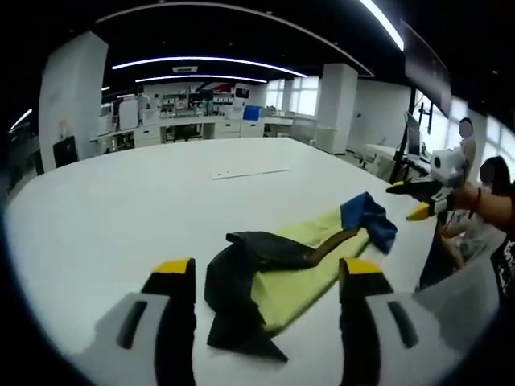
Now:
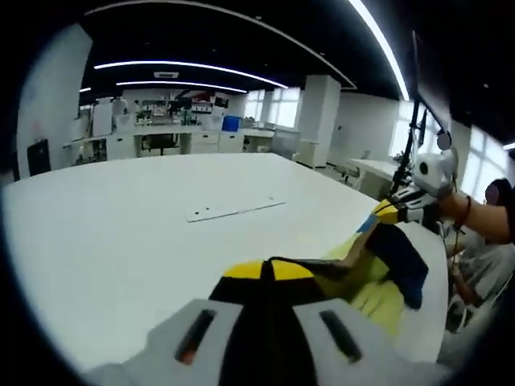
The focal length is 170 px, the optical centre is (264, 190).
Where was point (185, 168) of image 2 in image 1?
[211, 148]
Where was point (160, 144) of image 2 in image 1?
[184, 135]
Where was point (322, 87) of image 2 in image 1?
[339, 75]
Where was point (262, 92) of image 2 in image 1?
[282, 81]
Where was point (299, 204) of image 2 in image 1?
[300, 171]
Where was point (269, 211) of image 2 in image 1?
[274, 174]
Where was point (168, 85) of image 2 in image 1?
[188, 79]
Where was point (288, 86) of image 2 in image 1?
[307, 75]
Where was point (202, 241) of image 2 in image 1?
[223, 188]
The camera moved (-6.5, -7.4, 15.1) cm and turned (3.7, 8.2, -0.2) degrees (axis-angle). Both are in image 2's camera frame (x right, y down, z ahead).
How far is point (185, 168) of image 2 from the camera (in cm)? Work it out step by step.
In image 1: (211, 148)
Lens distortion: too large to triangulate
Depth ≈ 65.5 cm
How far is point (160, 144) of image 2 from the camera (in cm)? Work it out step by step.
In image 1: (184, 135)
Lens distortion: too large to triangulate
Depth ≈ 257.9 cm
